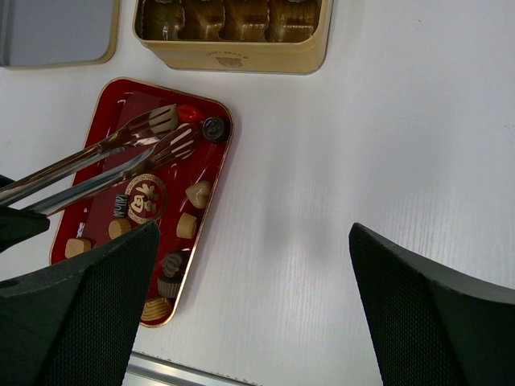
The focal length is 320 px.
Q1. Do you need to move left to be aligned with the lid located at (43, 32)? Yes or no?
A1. yes

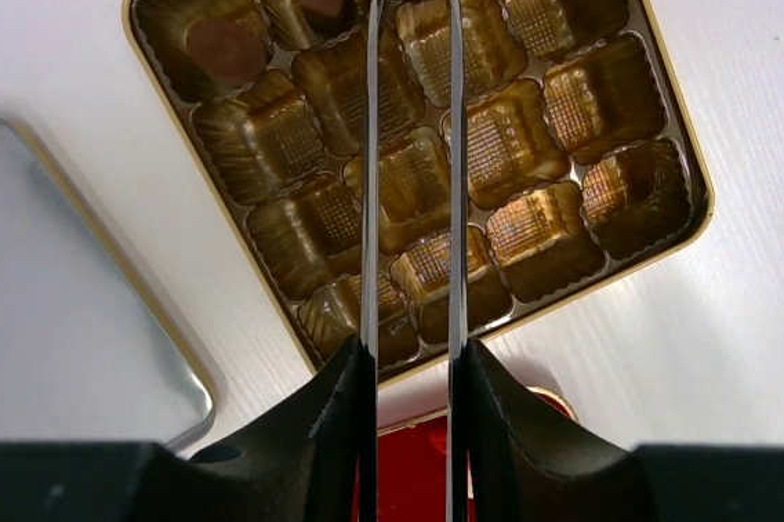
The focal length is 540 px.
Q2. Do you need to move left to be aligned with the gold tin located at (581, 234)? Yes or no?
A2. no

